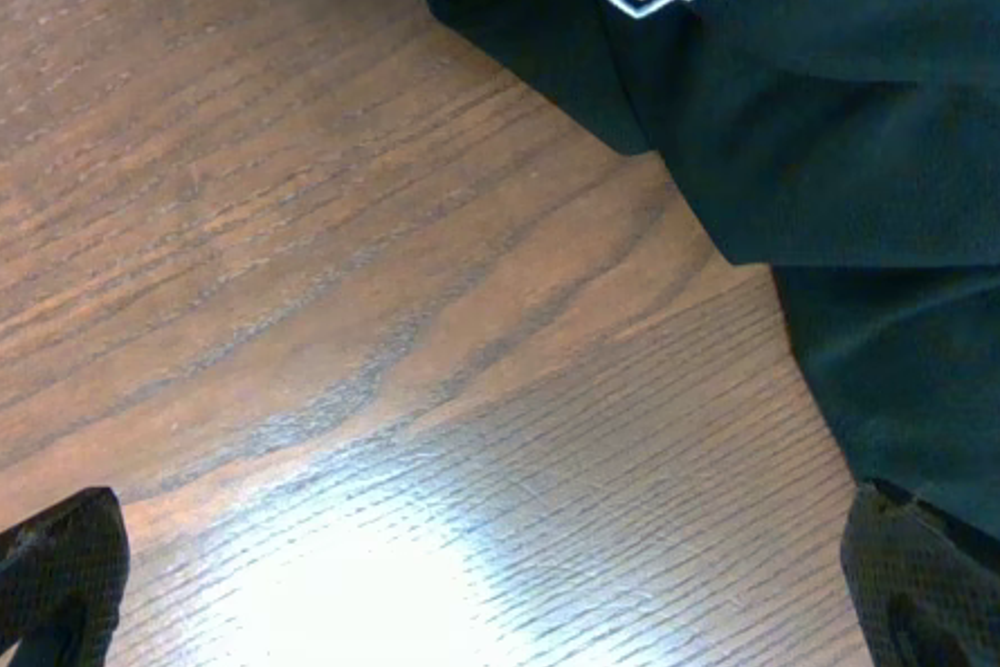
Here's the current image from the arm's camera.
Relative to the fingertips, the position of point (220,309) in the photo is higher.
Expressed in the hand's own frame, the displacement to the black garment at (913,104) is 12.3 cm right, 3.1 cm up and 13.7 cm forward.
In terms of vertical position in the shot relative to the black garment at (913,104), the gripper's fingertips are further down.
